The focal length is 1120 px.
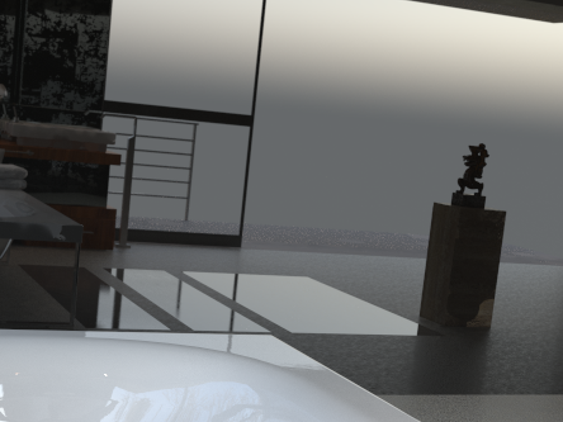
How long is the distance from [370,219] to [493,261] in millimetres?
633

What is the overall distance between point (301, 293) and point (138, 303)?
67 cm

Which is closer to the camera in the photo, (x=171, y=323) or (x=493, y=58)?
(x=171, y=323)

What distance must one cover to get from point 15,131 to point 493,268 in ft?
6.91

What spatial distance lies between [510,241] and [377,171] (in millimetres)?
728

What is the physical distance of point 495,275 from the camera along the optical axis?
485cm

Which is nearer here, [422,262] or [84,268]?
[84,268]

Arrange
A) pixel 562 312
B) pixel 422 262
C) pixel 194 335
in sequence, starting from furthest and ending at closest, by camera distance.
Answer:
pixel 562 312 → pixel 422 262 → pixel 194 335

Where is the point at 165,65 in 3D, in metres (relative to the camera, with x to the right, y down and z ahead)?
(-0.43, -0.53, 4.17)

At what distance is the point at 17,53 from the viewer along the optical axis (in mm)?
3959

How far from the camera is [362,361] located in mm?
4645

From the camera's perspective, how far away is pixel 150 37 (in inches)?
163

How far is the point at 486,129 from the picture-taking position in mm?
4743

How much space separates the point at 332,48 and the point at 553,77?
105 centimetres

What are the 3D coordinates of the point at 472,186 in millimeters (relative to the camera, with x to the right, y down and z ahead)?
(803, -99, 4752)

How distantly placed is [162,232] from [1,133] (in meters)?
0.70

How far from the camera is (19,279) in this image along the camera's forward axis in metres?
4.05

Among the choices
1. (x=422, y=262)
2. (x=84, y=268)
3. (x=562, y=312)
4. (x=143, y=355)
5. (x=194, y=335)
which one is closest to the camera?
(x=143, y=355)

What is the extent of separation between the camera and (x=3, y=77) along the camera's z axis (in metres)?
3.95

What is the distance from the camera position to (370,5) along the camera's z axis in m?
4.47

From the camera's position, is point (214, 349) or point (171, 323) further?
point (171, 323)

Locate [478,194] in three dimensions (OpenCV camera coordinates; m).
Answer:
(0.83, -0.07, 4.77)

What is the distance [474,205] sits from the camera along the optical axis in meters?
4.77
